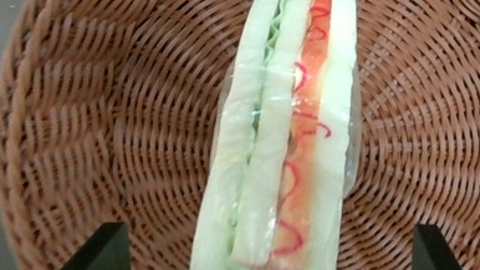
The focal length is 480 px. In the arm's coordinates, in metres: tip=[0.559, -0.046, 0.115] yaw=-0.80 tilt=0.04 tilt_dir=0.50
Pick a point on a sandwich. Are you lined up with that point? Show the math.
Sandwich: at (280, 172)
Going straight down, the gripper lands at: (274, 231)
Gap right in the image: about 0.002 m
Gap up in the image: about 0.018 m
Image right, in the arm's axes = (cos(yaw), sin(yaw)) = (cos(-0.80), sin(-0.80)) = (0.697, -0.717)
Image up, in the arm's axes = (-sin(yaw), cos(yaw)) = (0.717, 0.697)
Move = gap right * image right + gap up * image up = 0.002 * (0.697, -0.717) + 0.018 * (0.717, 0.697) = (0.014, 0.011) m
Goal = tip + move = (0.559, -0.046) + (0.014, 0.011) = (0.573, -0.035) m
Distance to move = sqrt(0.014^2 + 0.011^2) = 0.018 m
Lined up (within 0.02 m)? 0.018 < 0.02, so yes
